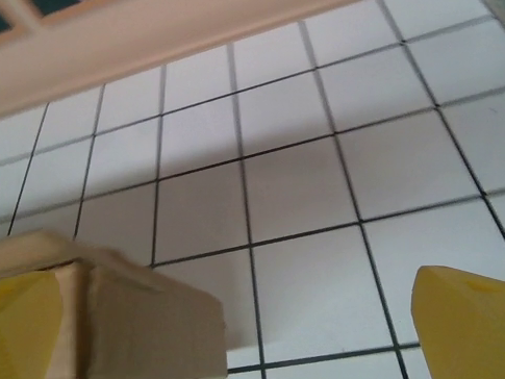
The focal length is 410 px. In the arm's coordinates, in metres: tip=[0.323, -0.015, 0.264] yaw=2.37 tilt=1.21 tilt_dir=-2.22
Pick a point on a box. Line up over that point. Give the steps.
Box: pixel (136, 327)
Going straight down, the gripper lands: below the picture
Gap right in the picture ~ -0.075 m
Gap up in the picture ~ 0.024 m
Picture right, in the arm's axes = (cos(yaw), sin(yaw)) = (cos(2.37), sin(2.37)) = (-0.717, 0.697)
Picture up, in the arm's axes = (-sin(yaw), cos(yaw)) = (-0.697, -0.717)
Move = gap right * picture right + gap up * picture up = -0.075 * (-0.717, 0.697) + 0.024 * (-0.697, -0.717) = (0.037, -0.069) m
New position = tip + move = (0.323, -0.015) + (0.037, -0.069) = (0.360, -0.084) m
Length of the move = sqrt(0.037**2 + (-0.069)**2) = 0.078 m
Already lined up (within 0.02 m)? 0.078 >= 0.02, so no
